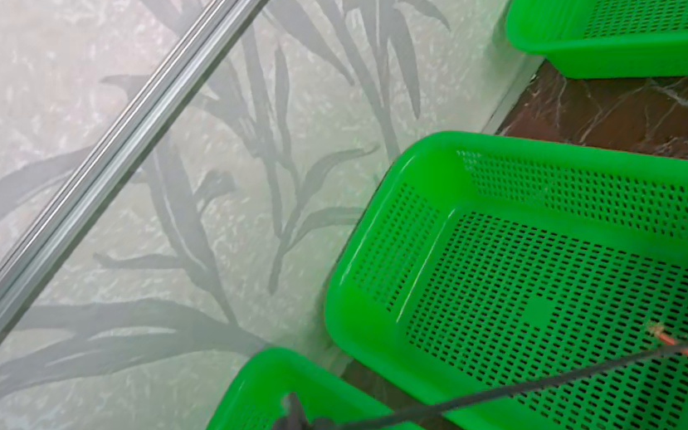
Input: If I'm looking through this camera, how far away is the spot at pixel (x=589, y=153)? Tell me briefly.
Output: Around 54.1 cm.
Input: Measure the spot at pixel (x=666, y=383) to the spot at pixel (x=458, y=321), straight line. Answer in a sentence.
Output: I get 20.0 cm.
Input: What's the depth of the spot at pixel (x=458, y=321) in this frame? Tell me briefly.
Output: About 64.9 cm from the camera.
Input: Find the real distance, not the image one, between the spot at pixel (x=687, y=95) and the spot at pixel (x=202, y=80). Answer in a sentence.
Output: I'd say 52.0 cm.
